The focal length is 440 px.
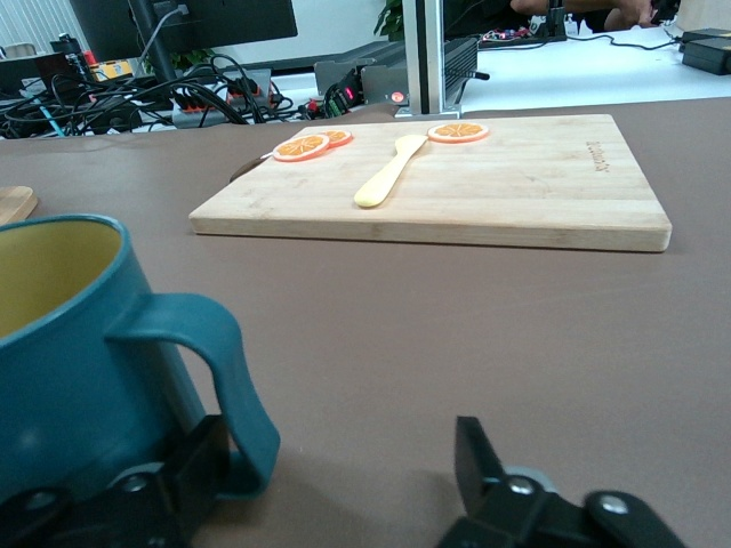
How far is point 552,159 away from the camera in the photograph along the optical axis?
35.2 cm

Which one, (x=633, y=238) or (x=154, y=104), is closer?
(x=633, y=238)

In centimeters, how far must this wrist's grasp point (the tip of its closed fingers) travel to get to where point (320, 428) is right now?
1.9

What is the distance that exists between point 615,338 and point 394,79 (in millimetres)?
545

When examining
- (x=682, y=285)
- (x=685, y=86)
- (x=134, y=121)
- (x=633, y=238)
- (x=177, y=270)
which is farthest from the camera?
(x=134, y=121)

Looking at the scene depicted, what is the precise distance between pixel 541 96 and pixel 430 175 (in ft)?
1.197

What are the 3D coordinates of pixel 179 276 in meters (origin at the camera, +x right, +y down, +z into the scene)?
(-0.128, -0.001, 0.299)

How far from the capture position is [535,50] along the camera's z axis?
95.0 cm

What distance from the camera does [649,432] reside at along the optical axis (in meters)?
0.162

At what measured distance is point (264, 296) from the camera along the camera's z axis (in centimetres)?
26.7

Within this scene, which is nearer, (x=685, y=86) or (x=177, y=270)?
(x=177, y=270)

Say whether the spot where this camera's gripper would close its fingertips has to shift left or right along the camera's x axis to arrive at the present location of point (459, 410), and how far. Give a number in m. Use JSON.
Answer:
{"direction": "right", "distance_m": 0.047}

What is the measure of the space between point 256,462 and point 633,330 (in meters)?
0.177

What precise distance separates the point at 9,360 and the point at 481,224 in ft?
0.798

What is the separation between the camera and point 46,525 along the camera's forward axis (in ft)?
0.312

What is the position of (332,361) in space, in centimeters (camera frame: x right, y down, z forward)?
(-1.7, 4.0, 21.3)

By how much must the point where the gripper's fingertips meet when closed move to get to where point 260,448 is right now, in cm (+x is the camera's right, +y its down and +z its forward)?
(-2.4, -0.8, -2.3)

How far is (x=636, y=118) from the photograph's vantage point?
46.4 cm

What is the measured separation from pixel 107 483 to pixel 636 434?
175 mm

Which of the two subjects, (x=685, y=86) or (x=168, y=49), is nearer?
(x=685, y=86)

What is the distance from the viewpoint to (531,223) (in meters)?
0.271

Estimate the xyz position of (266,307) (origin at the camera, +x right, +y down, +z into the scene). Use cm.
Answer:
(-5.9, 1.7, 25.8)

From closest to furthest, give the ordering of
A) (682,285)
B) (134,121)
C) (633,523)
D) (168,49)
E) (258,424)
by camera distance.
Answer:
(633,523) → (258,424) → (682,285) → (134,121) → (168,49)

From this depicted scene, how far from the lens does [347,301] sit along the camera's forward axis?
25.2 centimetres

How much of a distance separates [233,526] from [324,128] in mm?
446

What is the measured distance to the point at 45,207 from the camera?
0.453 meters

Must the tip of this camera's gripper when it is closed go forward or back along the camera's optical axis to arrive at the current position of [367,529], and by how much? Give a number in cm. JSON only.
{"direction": "back", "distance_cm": 1.9}
